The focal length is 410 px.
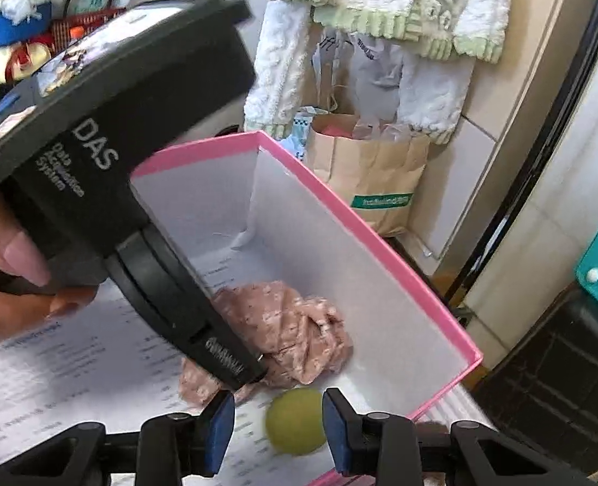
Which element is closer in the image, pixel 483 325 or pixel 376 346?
pixel 376 346

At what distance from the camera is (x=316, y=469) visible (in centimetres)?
20.7

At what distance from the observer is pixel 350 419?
11.3cm

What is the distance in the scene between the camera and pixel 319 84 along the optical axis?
50.65 inches

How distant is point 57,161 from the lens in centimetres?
8.7

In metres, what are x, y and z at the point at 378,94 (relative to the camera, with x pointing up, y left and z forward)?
(0.475, -0.249, 1.213)

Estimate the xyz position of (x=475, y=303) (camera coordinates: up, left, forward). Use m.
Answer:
(-0.148, -0.475, 1.016)

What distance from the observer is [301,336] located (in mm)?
209

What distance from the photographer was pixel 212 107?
0.353 ft

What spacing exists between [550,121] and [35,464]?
707 mm

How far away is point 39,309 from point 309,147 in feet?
2.941

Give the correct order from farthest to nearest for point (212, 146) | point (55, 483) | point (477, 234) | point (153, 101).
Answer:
point (477, 234) > point (212, 146) > point (153, 101) > point (55, 483)

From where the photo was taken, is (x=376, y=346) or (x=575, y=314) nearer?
(x=376, y=346)

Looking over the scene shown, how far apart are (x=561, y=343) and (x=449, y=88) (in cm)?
65.0

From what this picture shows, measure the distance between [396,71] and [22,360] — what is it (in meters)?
1.166

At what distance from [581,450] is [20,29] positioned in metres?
1.524

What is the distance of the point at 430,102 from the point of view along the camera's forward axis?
96.2cm

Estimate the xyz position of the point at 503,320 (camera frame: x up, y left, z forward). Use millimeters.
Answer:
(-183, -535, 948)

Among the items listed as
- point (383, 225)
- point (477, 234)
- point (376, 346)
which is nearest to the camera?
point (376, 346)

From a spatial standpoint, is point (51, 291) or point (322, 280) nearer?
point (51, 291)

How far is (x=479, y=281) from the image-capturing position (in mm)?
983

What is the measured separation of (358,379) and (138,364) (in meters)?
0.141

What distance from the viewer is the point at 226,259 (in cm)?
31.3
